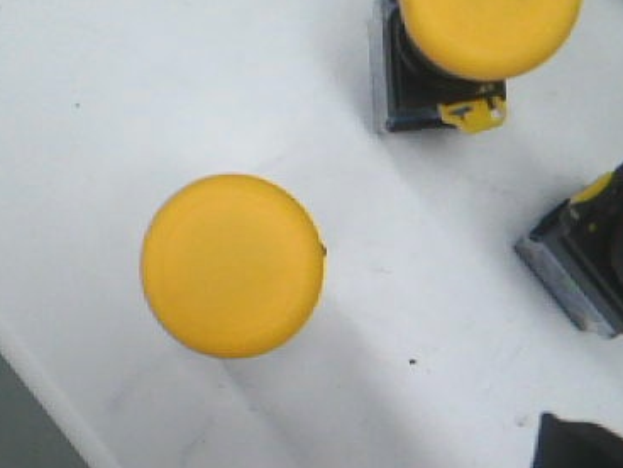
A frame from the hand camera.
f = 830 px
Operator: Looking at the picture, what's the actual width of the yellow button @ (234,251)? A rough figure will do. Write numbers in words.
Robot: Four centimetres
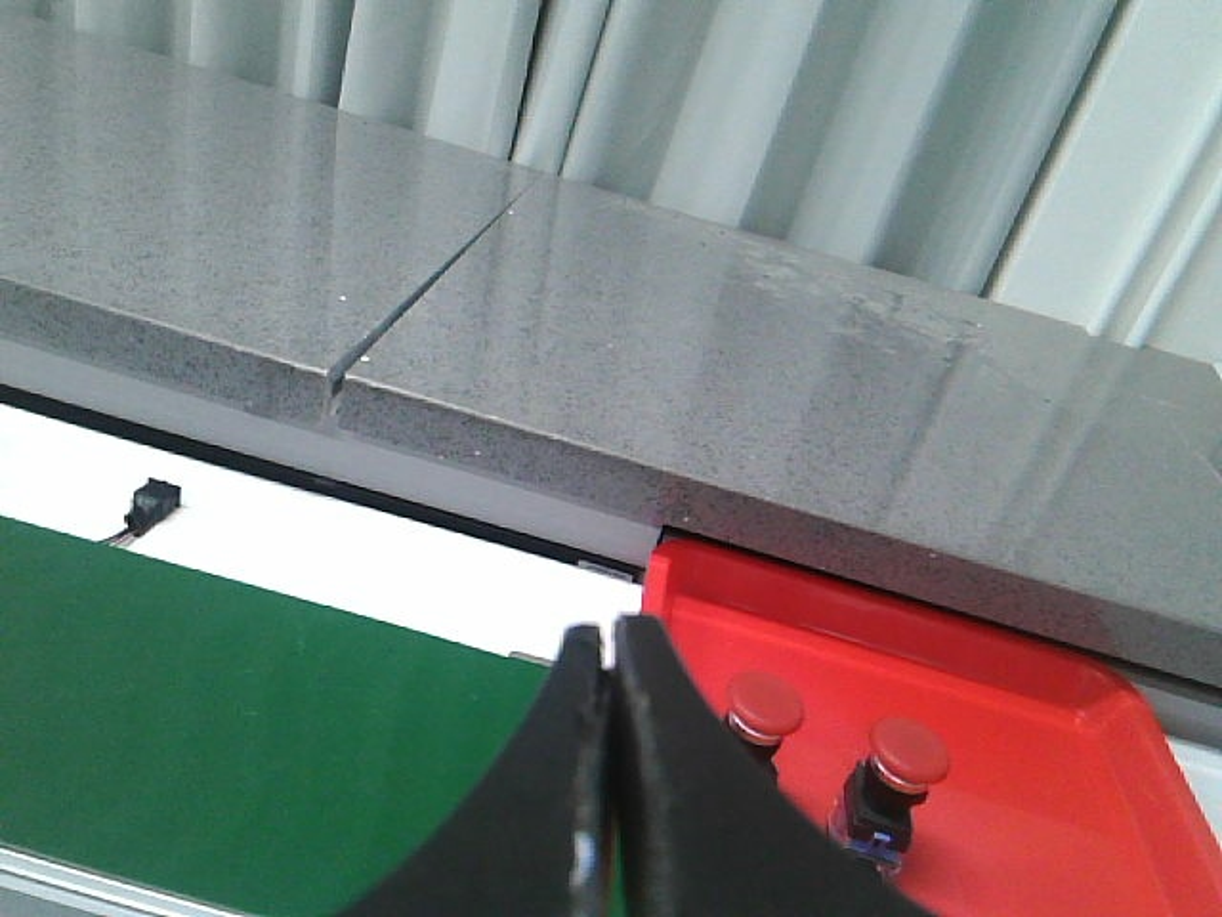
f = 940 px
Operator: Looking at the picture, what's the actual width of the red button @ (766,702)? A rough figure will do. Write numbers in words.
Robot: Four centimetres
